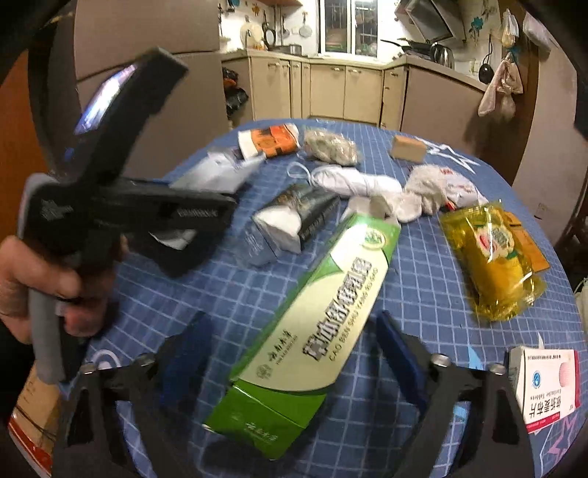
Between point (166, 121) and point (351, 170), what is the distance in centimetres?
61.9

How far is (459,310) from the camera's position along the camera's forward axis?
12.4 cm

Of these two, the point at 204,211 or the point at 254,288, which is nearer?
the point at 204,211

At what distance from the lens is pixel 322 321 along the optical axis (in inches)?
4.16

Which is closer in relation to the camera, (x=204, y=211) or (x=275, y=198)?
(x=204, y=211)

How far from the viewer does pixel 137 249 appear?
0.174 m

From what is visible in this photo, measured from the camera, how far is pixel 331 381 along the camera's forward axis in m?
0.085

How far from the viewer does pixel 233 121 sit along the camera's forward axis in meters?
1.146

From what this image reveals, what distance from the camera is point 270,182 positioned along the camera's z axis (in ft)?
0.782

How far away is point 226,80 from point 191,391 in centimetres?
131.3

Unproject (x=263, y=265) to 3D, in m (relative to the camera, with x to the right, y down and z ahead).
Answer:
(-0.021, 0.010, 0.159)

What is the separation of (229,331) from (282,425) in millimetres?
67

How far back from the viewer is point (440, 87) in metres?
0.708

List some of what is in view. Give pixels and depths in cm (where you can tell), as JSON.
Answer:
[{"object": "dark packet", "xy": [294, 221], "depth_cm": 16.2}, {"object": "white cloth", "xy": [360, 184], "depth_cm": 19.6}, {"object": "white pill box", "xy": [548, 386]}, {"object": "long green carton", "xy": [312, 313], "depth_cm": 10.9}, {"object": "yellow packet", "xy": [493, 257]}, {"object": "orange pouch", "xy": [268, 142], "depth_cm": 28.1}]

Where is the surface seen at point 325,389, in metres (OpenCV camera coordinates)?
(0.014, 0.059, 0.083)

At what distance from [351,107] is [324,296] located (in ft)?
8.835

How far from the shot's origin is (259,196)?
8.61 inches

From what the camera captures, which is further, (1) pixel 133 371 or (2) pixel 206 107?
(2) pixel 206 107
